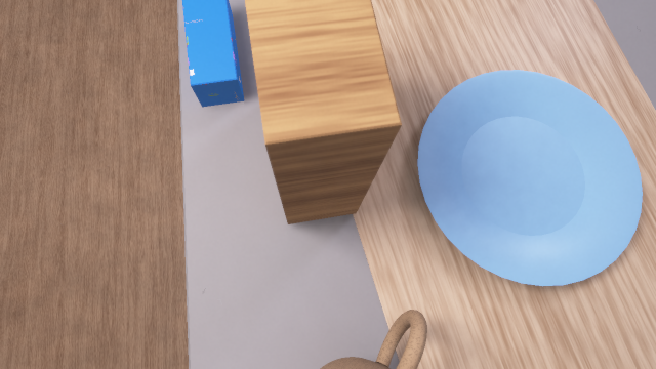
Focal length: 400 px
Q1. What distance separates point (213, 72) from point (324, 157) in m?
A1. 0.186

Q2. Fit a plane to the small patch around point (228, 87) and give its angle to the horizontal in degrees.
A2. 90

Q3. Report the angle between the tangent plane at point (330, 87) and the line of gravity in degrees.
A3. 90

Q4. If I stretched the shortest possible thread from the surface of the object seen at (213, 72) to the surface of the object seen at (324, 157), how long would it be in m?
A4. 0.023

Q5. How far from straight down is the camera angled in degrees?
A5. 17

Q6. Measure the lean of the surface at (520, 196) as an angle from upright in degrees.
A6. 90

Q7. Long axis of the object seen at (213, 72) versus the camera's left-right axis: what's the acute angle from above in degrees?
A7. 80

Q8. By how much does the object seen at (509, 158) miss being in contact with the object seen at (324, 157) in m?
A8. 0.056

